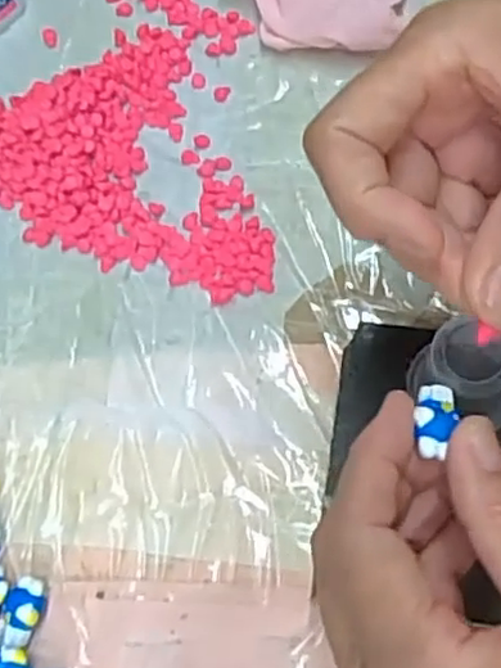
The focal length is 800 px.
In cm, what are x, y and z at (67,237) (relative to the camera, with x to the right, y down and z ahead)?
(-7.5, -4.1, 34.6)

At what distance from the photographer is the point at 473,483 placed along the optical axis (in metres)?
0.20

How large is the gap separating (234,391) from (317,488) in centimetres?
5.0

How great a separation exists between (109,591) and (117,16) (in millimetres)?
262

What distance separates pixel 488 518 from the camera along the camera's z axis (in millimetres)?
195

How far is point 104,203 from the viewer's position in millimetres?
345

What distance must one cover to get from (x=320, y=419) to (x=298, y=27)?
0.18 metres

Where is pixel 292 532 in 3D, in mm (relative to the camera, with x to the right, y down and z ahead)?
(16, 70, 291)

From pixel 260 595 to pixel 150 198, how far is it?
0.557ft

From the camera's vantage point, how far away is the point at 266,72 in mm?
366

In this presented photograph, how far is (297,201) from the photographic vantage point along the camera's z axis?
1.116 ft

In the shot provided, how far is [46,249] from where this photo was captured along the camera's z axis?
1.145 ft

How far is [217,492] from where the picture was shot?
11.85 inches

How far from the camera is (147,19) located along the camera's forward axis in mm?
385

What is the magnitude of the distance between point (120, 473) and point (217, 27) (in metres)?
0.21

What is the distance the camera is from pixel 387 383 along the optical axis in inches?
11.29

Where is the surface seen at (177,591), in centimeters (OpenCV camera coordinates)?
(-2.4, 8.9, 29.2)

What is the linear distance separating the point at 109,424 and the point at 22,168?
0.398 feet
